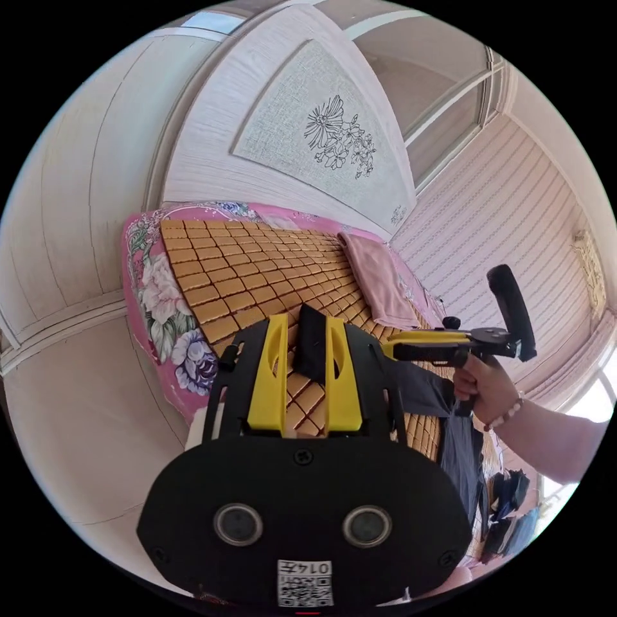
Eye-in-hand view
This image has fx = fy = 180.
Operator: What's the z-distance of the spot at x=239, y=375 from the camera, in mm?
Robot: 76 mm.
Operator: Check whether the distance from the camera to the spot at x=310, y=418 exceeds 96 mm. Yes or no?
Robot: Yes.
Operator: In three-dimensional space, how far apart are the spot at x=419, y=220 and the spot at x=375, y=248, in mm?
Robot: 1422 mm.
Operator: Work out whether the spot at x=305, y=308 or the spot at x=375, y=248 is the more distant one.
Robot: The spot at x=375, y=248.
